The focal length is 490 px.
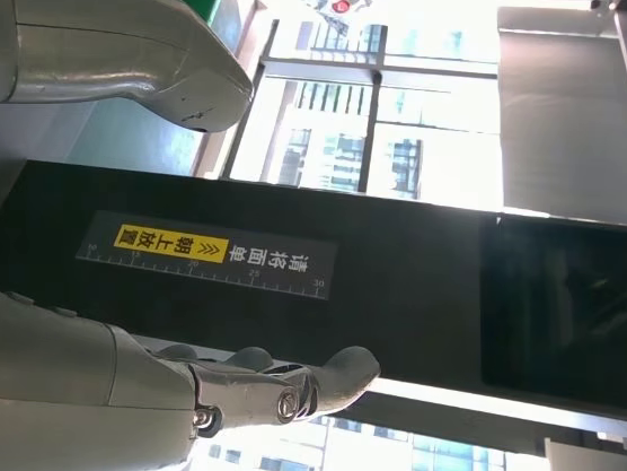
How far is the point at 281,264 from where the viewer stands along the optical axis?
1.070 feet

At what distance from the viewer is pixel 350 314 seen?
31.1 centimetres

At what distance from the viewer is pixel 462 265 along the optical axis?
0.330 m

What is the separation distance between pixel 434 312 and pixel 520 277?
61 mm

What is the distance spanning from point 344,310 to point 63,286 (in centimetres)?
19.0

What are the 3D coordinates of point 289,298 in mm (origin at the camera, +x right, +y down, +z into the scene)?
(-16, 41, 314)

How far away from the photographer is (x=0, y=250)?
328 mm

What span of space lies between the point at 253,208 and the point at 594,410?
0.240m

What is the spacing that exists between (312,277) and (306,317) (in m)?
0.029

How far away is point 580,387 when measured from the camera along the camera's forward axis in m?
0.293

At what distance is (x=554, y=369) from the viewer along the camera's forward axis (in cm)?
29.8

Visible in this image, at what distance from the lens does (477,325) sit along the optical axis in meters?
0.310

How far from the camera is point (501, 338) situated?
0.306 metres

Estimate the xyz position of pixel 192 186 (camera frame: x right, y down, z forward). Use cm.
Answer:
(-9.1, -3.6, 35.7)

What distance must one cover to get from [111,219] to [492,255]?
0.873ft

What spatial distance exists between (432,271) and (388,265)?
0.028 m

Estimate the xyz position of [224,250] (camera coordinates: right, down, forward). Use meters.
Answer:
(-0.062, 0.010, 0.331)

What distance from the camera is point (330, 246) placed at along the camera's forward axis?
1.099 ft
